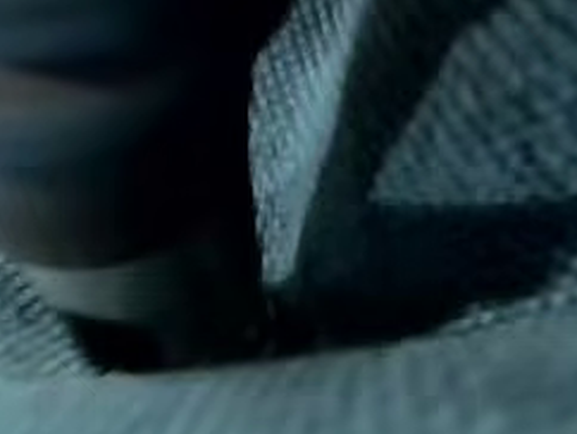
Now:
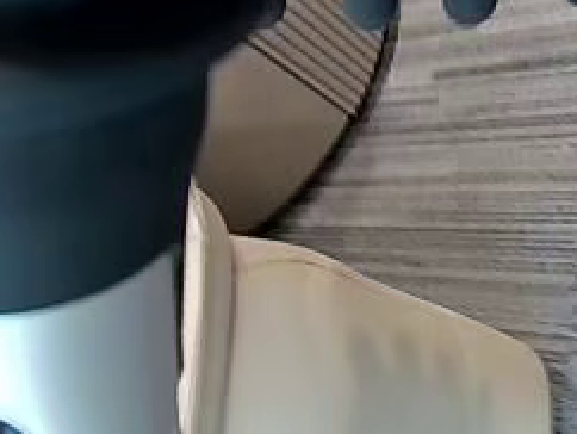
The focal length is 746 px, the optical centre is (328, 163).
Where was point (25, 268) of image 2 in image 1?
on the gripper
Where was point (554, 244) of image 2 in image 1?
out of view
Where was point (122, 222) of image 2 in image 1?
on the gripper
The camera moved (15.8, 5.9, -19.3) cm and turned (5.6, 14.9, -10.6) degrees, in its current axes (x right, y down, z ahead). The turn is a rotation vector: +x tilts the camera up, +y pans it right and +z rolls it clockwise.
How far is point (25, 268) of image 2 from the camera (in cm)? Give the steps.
Match in image 1: it moves with the camera, so can't triangulate
Depth ≈ 6.3 cm
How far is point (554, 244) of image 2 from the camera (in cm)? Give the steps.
Match in image 1: out of view, so can't triangulate
Depth ≈ 69.3 cm
